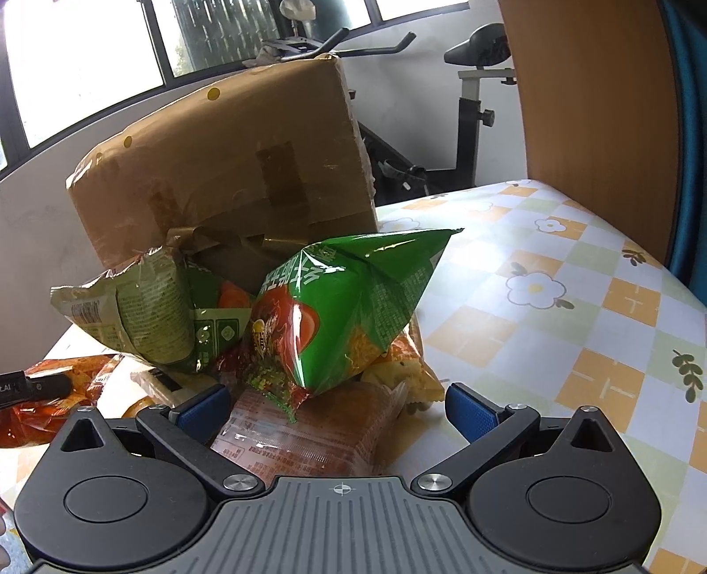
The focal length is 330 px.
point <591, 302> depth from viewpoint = 241 millimetres.
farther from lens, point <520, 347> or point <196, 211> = Point <196, 211>.
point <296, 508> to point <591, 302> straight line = 310 millimetres.
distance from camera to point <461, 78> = 772 millimetres.
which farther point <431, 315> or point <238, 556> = Point <431, 315>.
